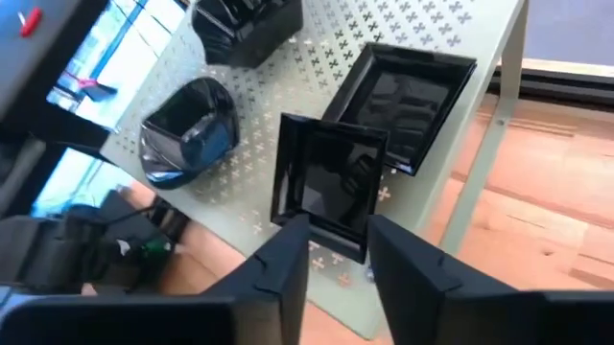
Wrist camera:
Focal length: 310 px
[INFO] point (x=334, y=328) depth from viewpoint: 29.4 cm.
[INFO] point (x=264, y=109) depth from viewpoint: 22.3 cm.
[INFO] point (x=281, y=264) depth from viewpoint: 6.9 cm.
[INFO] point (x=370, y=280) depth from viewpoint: 14.8 cm.
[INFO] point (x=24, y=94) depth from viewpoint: 60.4 cm.
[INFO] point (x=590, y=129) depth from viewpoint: 25.5 cm.
